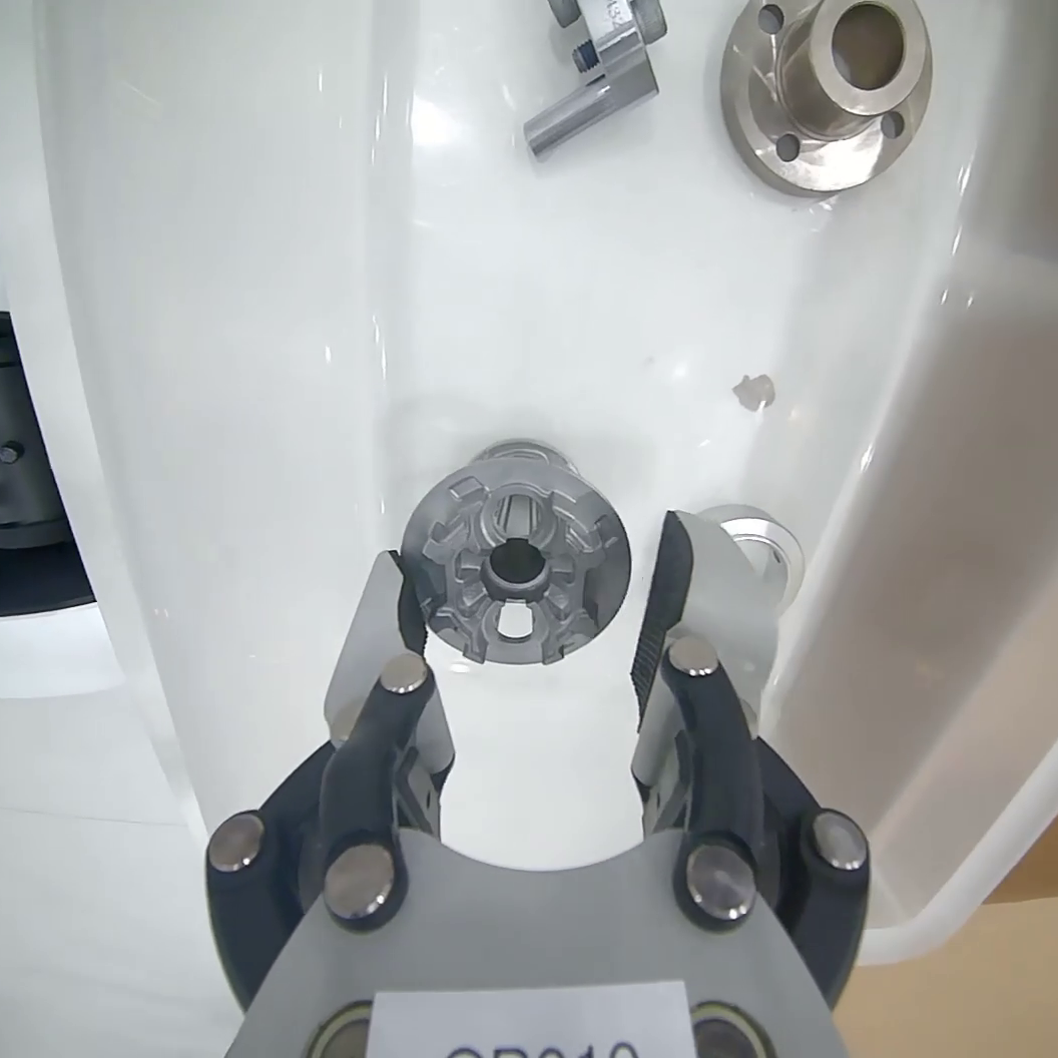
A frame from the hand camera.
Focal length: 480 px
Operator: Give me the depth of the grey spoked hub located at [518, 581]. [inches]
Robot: 4.6
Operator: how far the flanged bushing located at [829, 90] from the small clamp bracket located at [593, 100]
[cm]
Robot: 6.0
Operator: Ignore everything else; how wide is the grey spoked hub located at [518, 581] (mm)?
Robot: 52
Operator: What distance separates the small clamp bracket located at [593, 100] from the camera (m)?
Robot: 0.116
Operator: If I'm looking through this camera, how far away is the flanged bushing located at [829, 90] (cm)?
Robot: 11.2
